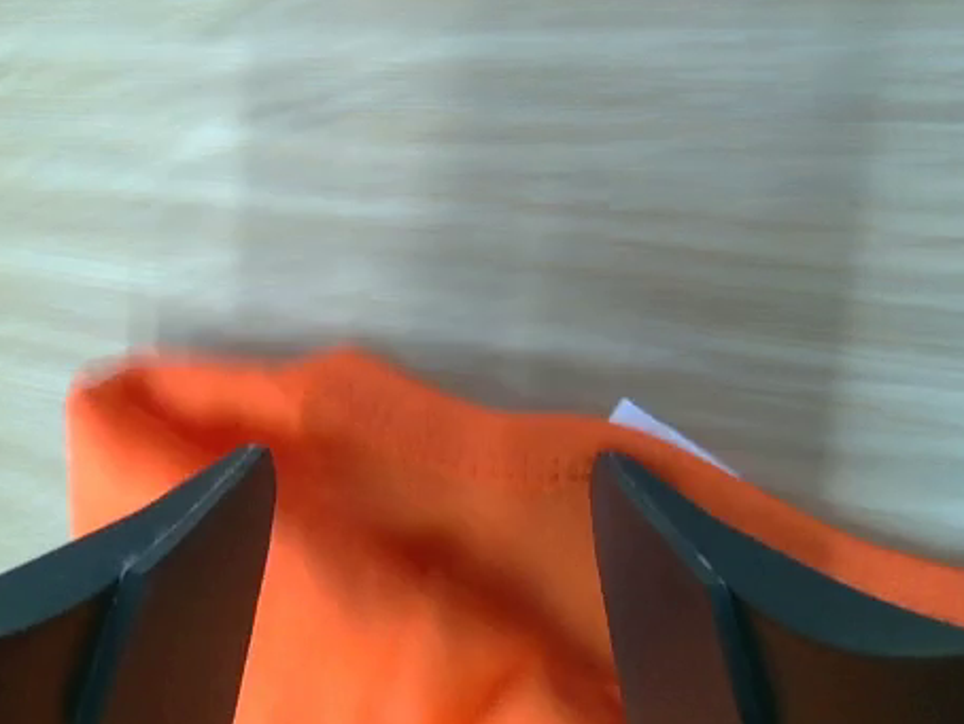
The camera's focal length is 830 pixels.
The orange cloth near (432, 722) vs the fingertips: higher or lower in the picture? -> lower
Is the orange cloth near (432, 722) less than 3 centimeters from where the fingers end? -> no
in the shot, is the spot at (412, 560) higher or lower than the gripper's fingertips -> lower
